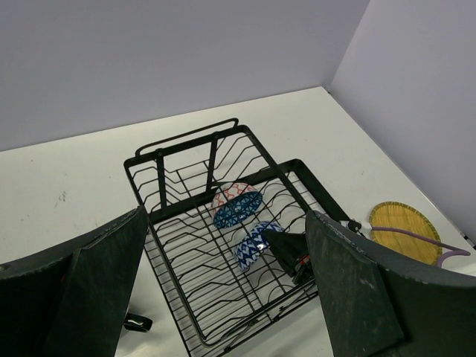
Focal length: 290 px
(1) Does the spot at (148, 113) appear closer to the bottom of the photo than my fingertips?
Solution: no
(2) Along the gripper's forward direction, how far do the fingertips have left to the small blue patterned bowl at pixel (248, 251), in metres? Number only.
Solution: 0.152
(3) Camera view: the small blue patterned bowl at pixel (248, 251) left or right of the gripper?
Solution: right
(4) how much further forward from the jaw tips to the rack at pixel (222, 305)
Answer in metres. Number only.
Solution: 0.082
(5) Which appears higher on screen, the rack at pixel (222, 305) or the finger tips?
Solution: the finger tips
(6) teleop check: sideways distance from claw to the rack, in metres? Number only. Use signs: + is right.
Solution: -0.023
